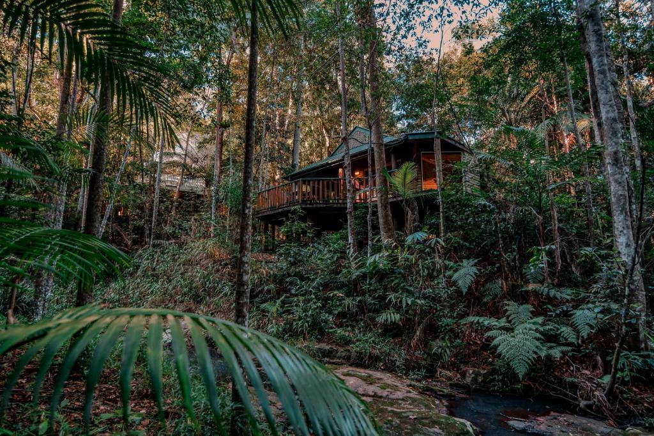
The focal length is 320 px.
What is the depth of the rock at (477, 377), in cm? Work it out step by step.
Endpoints: (464, 377), (485, 377)
Physical span ≈ 29.0 cm
Apparent span = 485 - 464 = 21 px
Distance = focal length · physical span / apparent span = 320 · 29.0 / 21 = 441.9 cm
